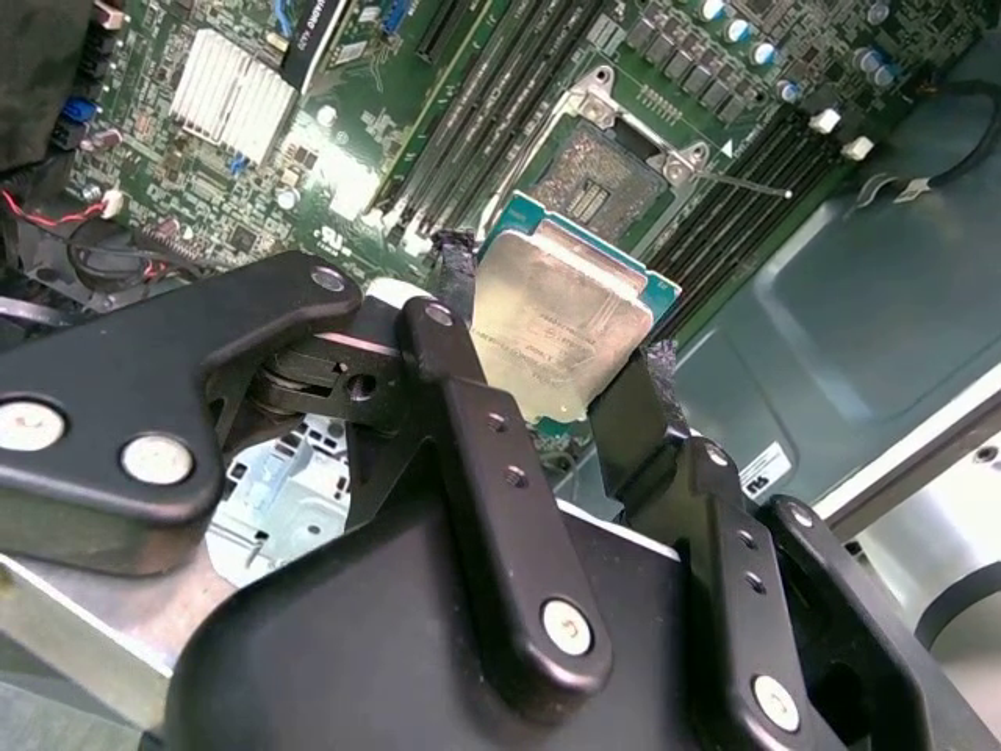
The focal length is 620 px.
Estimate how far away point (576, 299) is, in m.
0.140
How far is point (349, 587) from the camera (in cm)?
6.1
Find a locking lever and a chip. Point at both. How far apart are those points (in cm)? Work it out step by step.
Locking lever: pixel (743, 185), depth ≈ 28.5 cm
Chip: pixel (559, 323), depth ≈ 14.3 cm
Difference across the image ≈ 12.5 cm
Depth difference = 28.5 - 14.3 = 14.2 cm
Straight-line distance = √(difference across the image² + depth difference²) = √(12.5² + 14.2²) = 18.9 cm
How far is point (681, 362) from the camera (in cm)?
33.0
